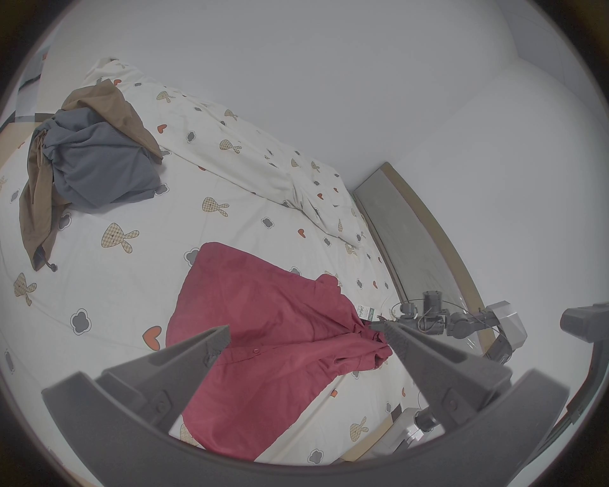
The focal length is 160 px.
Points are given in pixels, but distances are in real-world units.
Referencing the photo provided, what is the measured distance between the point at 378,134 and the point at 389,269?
96.9 cm

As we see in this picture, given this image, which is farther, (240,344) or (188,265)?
(188,265)

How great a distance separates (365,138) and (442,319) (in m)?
1.185

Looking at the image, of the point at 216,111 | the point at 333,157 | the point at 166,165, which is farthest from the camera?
the point at 333,157

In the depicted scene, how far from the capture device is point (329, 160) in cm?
113.5

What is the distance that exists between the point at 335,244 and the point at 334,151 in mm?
748

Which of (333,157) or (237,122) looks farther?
(333,157)

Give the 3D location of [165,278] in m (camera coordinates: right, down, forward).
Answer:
(-0.277, 0.068, 0.263)

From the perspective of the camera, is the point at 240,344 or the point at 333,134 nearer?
the point at 240,344

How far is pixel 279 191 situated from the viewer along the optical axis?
62.4 cm

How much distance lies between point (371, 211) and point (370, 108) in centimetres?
74.8

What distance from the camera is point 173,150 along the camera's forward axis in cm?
42.6

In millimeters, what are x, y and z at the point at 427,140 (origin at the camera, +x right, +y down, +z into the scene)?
(1047, -883, 1049)

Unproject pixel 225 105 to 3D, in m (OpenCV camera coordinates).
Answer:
(-0.428, -0.757, 0.674)

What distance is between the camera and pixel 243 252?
38.1cm

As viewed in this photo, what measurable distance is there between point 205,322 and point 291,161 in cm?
80.3

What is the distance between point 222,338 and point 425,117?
164.3 cm

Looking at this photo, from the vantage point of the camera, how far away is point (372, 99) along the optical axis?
0.785m

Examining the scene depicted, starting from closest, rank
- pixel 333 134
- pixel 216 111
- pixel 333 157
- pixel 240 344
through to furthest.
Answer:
1. pixel 240 344
2. pixel 216 111
3. pixel 333 134
4. pixel 333 157

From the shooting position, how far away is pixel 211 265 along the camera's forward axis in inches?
12.77

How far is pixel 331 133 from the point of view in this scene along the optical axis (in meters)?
0.959

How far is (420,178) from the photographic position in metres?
1.084

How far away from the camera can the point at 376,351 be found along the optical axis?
415mm
